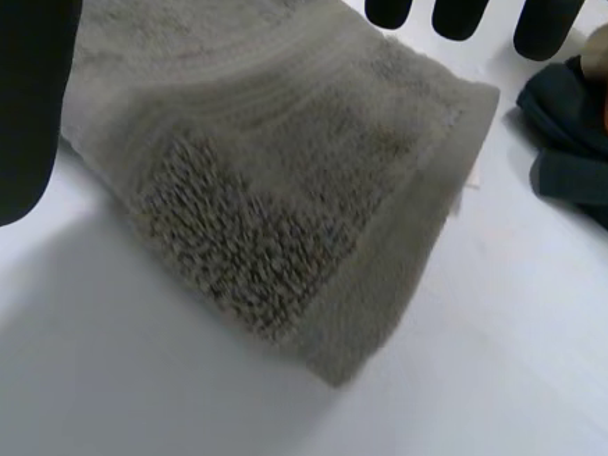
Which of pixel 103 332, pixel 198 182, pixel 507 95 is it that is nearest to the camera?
pixel 103 332

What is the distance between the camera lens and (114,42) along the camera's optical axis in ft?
0.673

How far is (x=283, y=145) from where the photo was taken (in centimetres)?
21.1

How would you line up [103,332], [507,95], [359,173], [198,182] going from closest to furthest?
[103,332], [198,182], [359,173], [507,95]

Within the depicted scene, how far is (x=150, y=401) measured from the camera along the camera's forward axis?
14.0 cm

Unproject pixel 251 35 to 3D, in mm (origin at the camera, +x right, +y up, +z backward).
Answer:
(-24, 87, -242)

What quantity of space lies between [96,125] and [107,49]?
0.141 feet

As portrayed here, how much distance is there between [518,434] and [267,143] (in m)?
0.132

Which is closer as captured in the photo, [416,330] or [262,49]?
[416,330]

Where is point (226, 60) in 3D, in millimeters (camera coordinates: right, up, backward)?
(-33, 70, -226)

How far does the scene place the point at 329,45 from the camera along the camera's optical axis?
0.856 ft

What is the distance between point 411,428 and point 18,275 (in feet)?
0.390

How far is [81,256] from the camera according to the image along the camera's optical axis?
15.3 cm

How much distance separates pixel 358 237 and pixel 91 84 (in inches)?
4.26

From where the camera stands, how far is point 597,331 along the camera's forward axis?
0.231 meters

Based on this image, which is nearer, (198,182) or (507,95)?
(198,182)

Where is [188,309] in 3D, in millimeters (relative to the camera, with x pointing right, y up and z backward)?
(-33, -23, -158)

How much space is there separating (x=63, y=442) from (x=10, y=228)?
0.058m

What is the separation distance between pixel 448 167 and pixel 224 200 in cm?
11.4

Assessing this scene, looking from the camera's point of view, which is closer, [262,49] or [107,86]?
[107,86]

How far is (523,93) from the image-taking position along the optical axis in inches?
11.04

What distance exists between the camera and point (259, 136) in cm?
20.8

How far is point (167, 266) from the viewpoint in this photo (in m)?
0.162
